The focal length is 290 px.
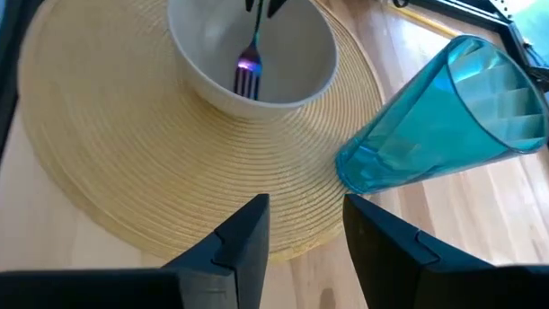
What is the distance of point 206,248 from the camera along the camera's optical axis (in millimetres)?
66

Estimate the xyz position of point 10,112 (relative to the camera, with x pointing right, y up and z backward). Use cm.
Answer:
(-19.9, 3.2, -22.3)

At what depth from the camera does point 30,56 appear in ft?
0.796

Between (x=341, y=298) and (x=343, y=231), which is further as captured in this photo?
(x=343, y=231)

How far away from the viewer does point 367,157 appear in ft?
0.856

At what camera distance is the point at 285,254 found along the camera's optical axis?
0.259 m

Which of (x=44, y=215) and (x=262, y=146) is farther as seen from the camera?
(x=262, y=146)

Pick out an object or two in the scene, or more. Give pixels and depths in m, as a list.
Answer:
- fork (248, 68): 0.278 m
- bowl (296, 78): 0.295 m
- round woven straw placemat (126, 163): 0.238 m

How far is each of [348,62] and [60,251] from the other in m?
0.352

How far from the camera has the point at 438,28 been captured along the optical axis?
1.623ft

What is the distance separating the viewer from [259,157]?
0.282 meters

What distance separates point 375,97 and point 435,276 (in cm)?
34.7

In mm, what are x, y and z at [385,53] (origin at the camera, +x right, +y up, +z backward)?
(160, 146, -415)

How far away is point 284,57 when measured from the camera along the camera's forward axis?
0.305 meters

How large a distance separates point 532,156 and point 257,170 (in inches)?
18.75

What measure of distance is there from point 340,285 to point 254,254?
0.224 m

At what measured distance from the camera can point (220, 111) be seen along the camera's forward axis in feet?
0.934

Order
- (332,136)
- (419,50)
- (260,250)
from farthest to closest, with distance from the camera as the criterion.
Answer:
1. (419,50)
2. (332,136)
3. (260,250)
